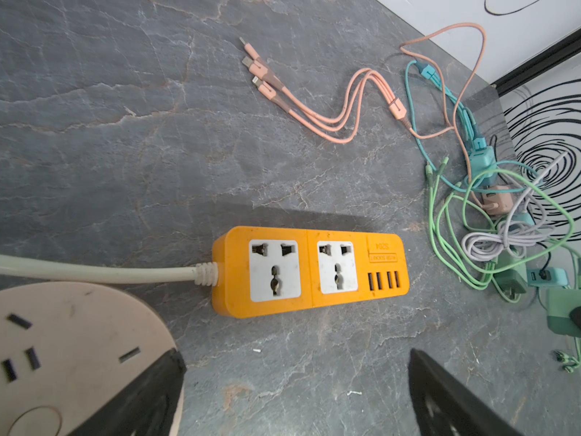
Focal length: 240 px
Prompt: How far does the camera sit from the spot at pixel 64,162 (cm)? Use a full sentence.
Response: The depth of the spot at pixel 64,162 is 13.6 cm.

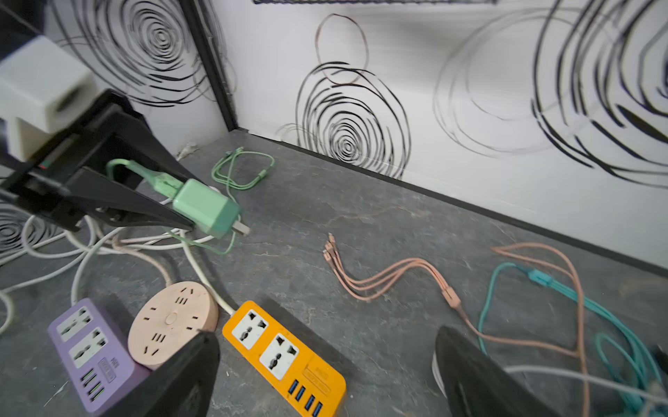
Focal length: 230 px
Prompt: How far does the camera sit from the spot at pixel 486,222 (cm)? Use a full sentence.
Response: The depth of the spot at pixel 486,222 is 40.5 cm.

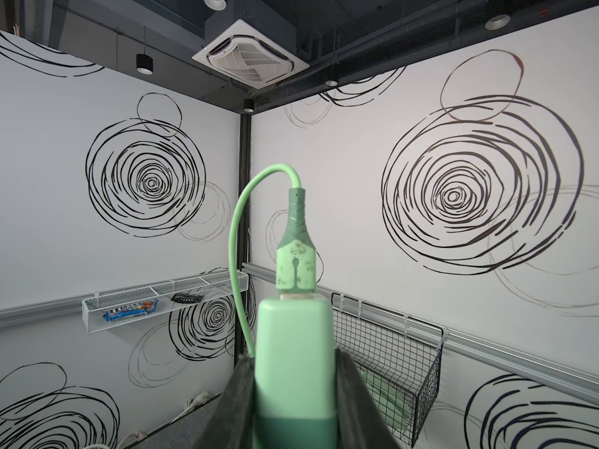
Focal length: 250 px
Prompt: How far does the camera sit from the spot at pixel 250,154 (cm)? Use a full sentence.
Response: The depth of the spot at pixel 250,154 is 92.8 cm.

